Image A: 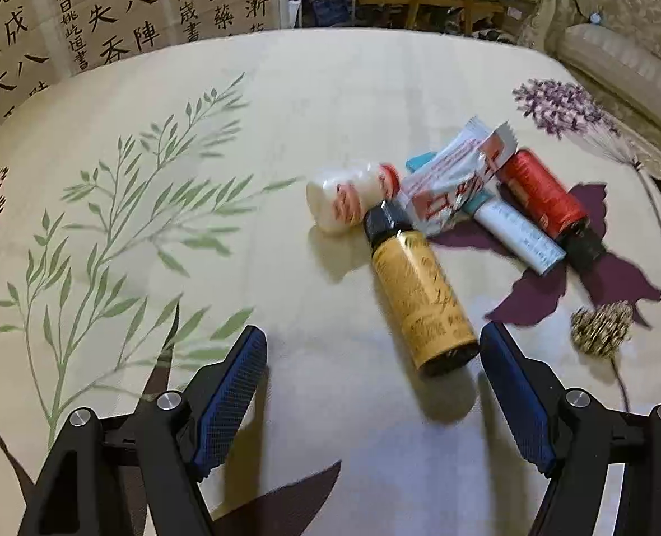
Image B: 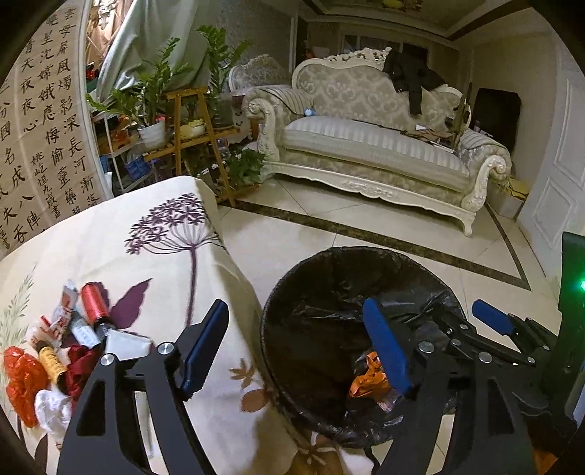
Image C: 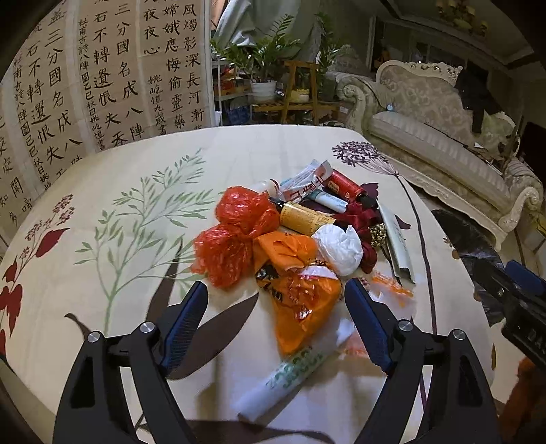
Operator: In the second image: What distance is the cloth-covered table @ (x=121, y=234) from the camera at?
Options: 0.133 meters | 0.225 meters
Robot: 0.225 meters
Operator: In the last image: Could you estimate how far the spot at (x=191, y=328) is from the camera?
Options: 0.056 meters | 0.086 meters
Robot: 0.086 meters
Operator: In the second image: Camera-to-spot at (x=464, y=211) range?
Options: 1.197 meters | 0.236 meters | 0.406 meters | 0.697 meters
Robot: 1.197 meters
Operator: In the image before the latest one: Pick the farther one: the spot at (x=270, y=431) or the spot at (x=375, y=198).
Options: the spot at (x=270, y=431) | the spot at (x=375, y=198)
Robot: the spot at (x=375, y=198)
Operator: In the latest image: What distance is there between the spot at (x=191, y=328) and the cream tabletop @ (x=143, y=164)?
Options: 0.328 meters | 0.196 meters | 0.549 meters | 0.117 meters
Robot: 0.328 meters
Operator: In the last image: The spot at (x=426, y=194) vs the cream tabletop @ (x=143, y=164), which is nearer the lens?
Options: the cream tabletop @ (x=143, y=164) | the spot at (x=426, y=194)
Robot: the cream tabletop @ (x=143, y=164)
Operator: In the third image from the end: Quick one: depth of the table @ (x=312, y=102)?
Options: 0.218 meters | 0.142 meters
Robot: 0.218 meters
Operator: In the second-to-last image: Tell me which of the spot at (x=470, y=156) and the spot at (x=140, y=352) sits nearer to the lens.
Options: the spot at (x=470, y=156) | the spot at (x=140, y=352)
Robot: the spot at (x=140, y=352)
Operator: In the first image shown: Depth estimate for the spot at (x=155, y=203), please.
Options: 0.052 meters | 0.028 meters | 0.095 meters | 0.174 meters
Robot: 0.174 meters
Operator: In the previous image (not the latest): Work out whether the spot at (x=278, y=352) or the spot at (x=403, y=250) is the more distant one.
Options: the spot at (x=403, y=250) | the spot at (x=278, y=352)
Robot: the spot at (x=403, y=250)
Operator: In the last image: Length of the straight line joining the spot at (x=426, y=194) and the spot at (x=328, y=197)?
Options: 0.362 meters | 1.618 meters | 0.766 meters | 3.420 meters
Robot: 1.618 meters
